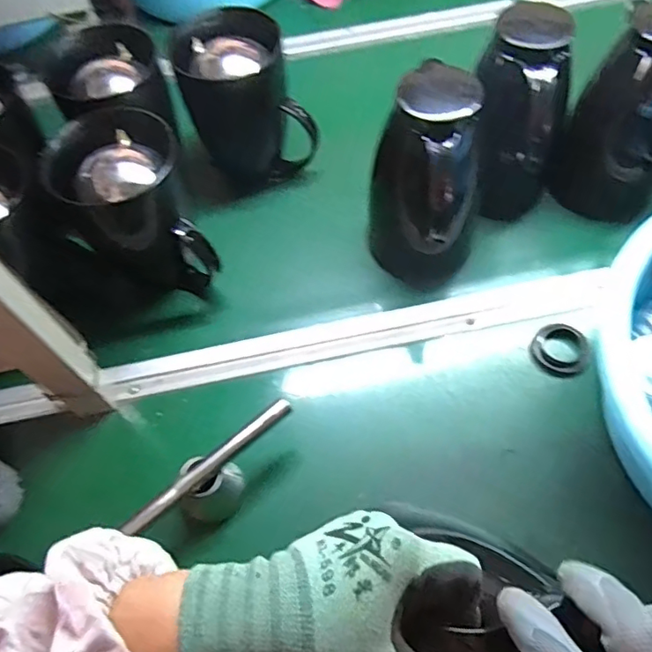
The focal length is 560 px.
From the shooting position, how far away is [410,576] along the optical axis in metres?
0.278

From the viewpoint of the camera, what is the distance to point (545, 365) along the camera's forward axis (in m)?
0.590

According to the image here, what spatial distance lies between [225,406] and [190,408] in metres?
0.038

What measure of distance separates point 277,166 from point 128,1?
42.7 cm

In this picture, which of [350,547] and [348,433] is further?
[348,433]

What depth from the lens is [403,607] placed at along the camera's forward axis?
0.909 feet

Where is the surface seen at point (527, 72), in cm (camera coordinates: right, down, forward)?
(19.5, -24.5, 54.3)

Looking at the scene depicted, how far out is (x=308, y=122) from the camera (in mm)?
687

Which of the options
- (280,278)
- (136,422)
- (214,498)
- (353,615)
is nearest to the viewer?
(353,615)

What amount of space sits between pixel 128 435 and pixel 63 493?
8.3cm

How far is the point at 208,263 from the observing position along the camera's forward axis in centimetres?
60.2

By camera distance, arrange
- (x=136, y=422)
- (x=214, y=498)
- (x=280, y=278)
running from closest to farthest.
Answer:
(x=214, y=498) → (x=136, y=422) → (x=280, y=278)

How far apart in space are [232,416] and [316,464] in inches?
4.79

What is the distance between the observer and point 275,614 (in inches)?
10.71

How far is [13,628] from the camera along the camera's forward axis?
10.76 inches

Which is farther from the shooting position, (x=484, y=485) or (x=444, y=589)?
(x=484, y=485)

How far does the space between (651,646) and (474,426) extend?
0.315 metres

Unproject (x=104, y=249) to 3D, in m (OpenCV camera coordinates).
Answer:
(-0.238, -0.082, 0.604)

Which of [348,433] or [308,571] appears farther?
[348,433]

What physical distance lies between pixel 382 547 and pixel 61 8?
813mm

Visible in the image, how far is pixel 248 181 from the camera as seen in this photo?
28.79 inches

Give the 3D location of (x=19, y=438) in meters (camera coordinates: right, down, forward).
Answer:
(-0.320, 0.117, 0.587)

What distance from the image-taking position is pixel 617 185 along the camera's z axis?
66.4 cm
